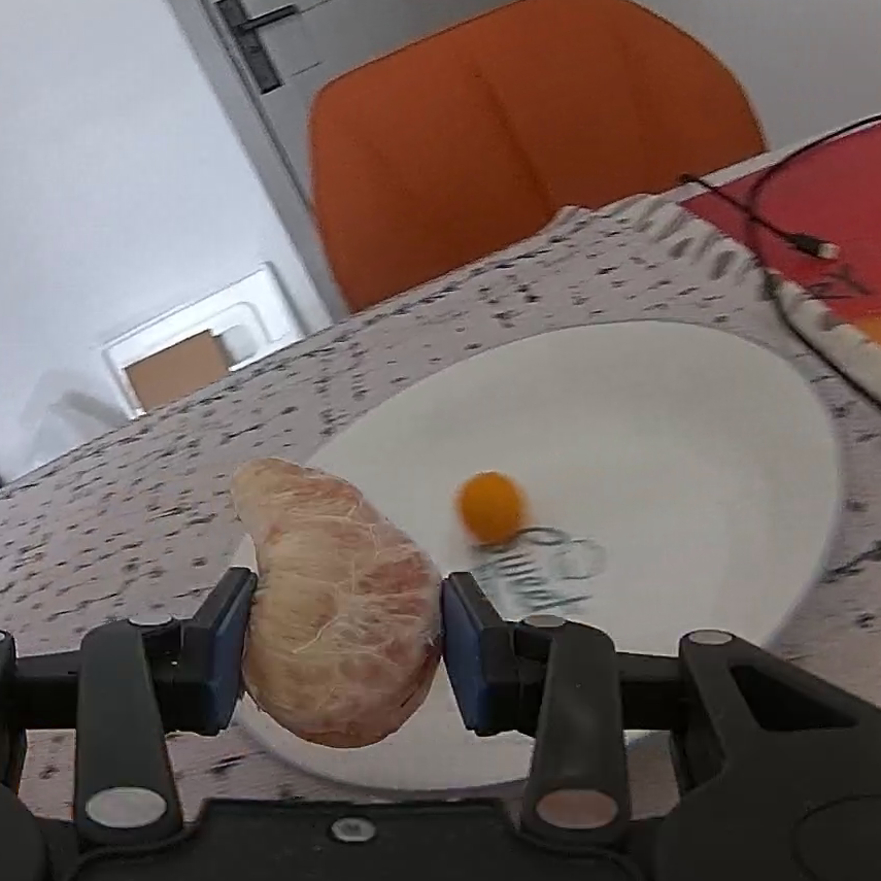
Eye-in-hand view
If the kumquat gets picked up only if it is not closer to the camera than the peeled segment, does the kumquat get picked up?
yes
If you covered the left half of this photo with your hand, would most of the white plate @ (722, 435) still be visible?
yes
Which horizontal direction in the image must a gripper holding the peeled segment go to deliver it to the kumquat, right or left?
right
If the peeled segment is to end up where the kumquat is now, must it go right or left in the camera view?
right
